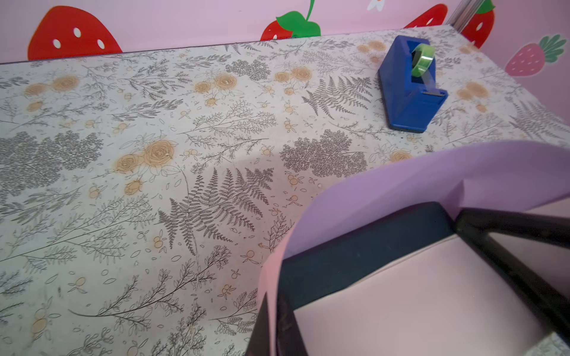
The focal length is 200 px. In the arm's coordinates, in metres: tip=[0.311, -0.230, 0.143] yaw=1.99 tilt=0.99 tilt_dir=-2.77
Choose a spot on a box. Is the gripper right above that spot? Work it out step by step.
Box: pixel (354, 261)
Going straight down, the gripper lands at: (265, 306)
Error right in the image ≈ 0.047 m
Error up in the image ≈ 0.020 m
Image right, in the arm's axes = (cos(yaw), sin(yaw)) = (cos(1.99), sin(1.99)) = (-0.407, 0.913)
Image up, in the arm's axes = (-sin(yaw), cos(yaw)) = (-0.913, -0.407)
Move = error right × image right + error up × image up = 0.047 × (-0.407, 0.913) + 0.020 × (-0.913, -0.407) = (-0.037, 0.035) m
New position = tip + move = (0.311, -0.230) + (-0.037, 0.035) = (0.274, -0.195) m
Distance to move = √((-0.037)² + 0.035²) = 0.051 m
Lined up (within 0.02 m)? 0.051 ≥ 0.02, so no
